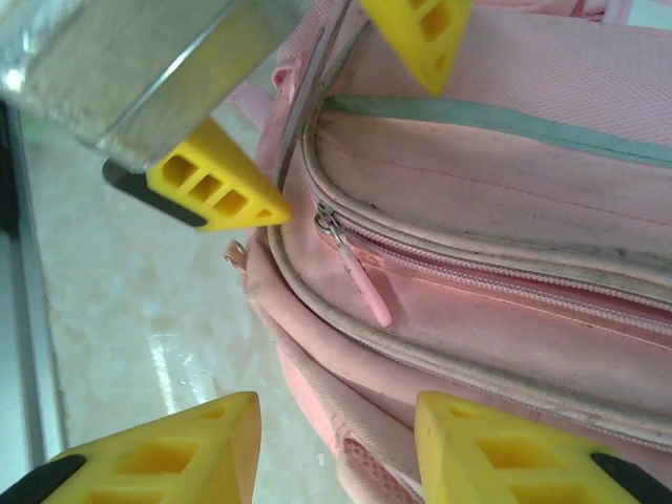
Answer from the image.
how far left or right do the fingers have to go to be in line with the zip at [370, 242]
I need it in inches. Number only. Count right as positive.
0.4
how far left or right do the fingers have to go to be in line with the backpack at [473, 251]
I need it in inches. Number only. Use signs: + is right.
1.7
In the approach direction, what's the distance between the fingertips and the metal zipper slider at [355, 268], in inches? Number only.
2.7
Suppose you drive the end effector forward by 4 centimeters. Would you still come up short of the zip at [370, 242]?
yes
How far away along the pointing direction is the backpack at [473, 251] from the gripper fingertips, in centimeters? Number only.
5.3
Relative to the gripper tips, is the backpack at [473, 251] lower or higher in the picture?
higher
